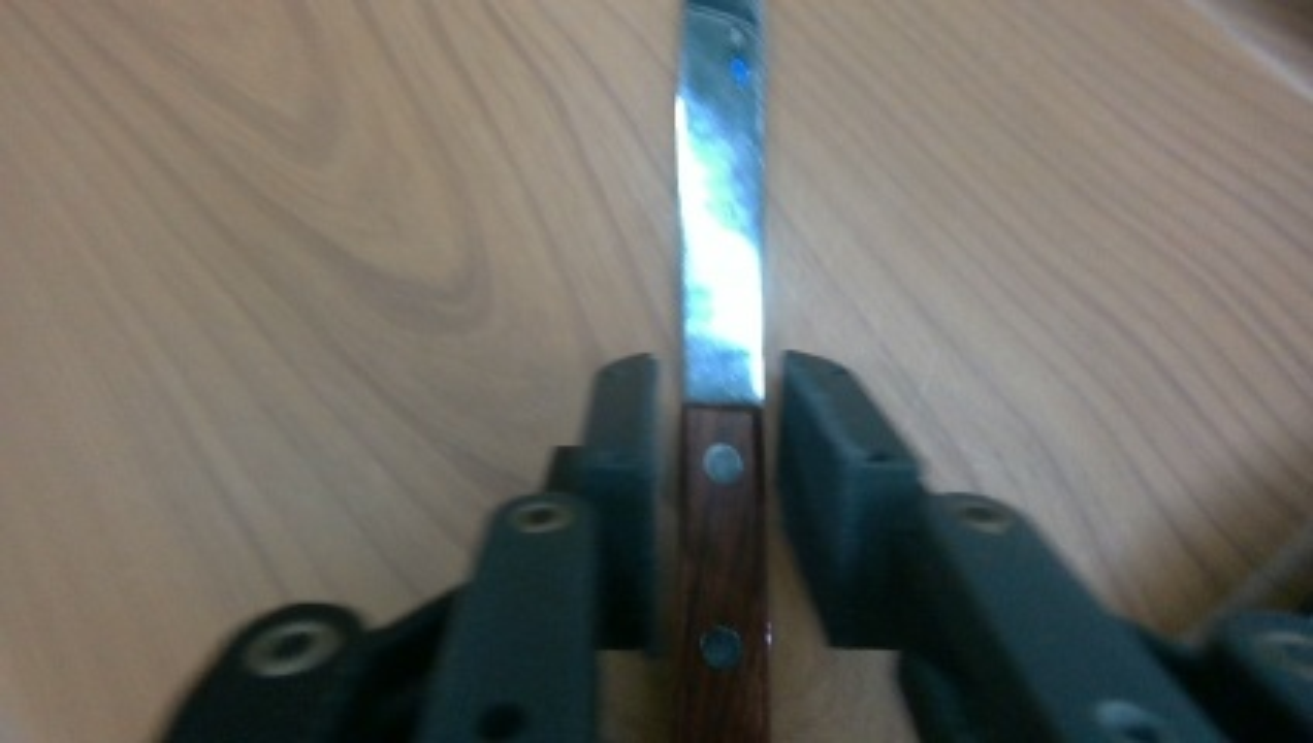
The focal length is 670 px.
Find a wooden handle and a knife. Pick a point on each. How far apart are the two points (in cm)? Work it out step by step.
Wooden handle: pixel (723, 682), depth ≈ 8.7 cm
Knife: pixel (723, 642), depth ≈ 8.7 cm
Difference in the image plane ≈ 0.5 cm
Depth difference = 8.7 - 8.7 = 0.0 cm
Distance = sqrt(difference in the image plane^2 + depth difference^2) = sqrt(0.5^2 + 0.0^2) = 0.5 cm
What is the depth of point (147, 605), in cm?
12.3
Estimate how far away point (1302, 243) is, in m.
0.109
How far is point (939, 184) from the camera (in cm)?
11.7
